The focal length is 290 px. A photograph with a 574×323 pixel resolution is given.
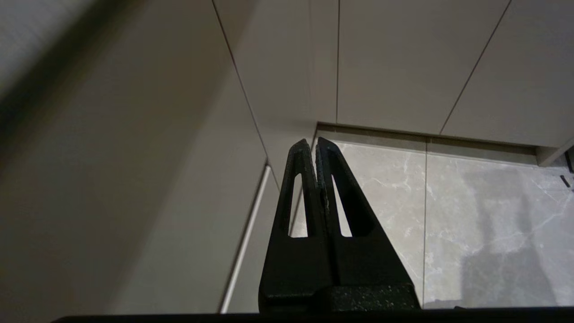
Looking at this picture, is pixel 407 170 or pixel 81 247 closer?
pixel 81 247

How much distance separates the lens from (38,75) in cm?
14.3

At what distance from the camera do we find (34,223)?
0.499 ft

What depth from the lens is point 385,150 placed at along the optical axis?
100.8 centimetres

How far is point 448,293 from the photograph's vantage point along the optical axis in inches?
30.37

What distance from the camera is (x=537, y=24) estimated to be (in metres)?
0.560

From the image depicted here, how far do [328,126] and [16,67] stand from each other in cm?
99.8

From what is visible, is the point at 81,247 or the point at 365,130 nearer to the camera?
the point at 81,247

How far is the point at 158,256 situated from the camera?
0.837 ft

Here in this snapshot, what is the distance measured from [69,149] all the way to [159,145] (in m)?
0.075

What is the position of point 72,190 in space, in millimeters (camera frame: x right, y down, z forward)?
(-124, 15, 169)

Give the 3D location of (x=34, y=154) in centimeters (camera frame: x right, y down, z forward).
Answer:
(-12.7, -0.5, 14.7)

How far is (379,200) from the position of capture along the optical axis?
921 mm

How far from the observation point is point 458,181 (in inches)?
36.11

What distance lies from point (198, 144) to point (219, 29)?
0.383 feet

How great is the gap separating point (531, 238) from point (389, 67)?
635 millimetres

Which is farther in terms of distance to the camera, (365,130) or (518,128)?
(365,130)

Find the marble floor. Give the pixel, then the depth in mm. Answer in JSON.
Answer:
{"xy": [471, 215], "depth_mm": 862}
